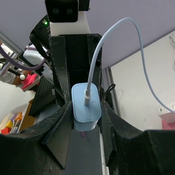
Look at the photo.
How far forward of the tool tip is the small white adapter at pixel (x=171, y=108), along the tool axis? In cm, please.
Around 11.4 cm forward.
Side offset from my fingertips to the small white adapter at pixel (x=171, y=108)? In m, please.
0.210 m right, roughly.
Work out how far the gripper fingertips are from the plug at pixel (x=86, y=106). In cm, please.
It's 0.7 cm.
